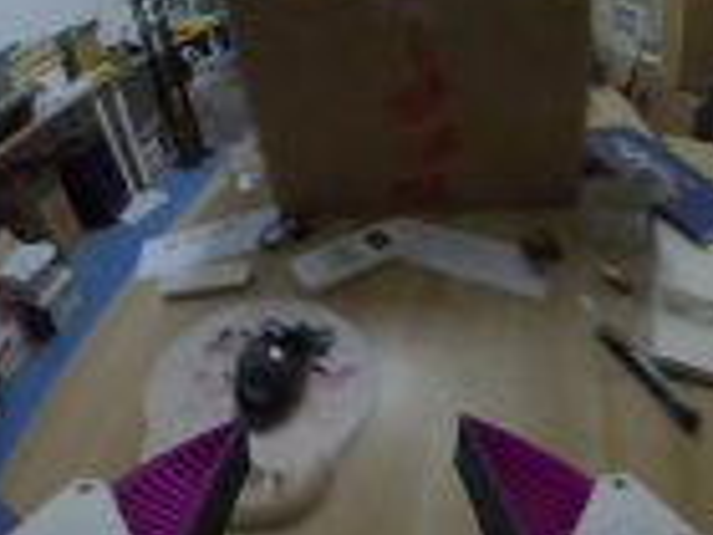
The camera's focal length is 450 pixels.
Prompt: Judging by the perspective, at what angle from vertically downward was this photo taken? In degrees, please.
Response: 50

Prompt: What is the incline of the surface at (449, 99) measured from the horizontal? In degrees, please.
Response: 90

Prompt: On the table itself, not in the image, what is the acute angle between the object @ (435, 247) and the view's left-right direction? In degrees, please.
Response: 36

